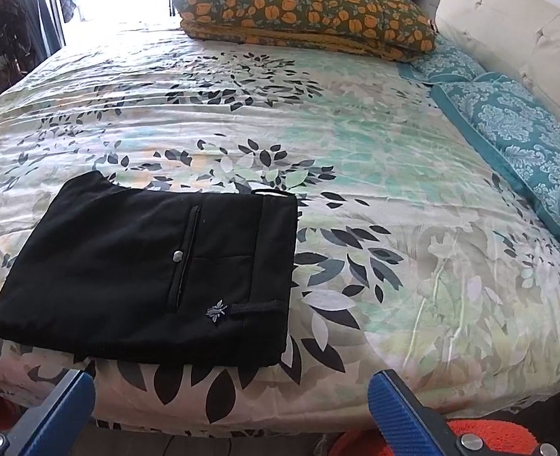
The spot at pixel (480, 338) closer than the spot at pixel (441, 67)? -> yep
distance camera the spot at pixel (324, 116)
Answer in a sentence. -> It's about 0.703 m away.
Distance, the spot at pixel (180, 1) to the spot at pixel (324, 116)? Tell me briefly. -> Close to 0.692 m.
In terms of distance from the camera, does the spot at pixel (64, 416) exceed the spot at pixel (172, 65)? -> nope
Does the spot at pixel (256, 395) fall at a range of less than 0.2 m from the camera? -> nope
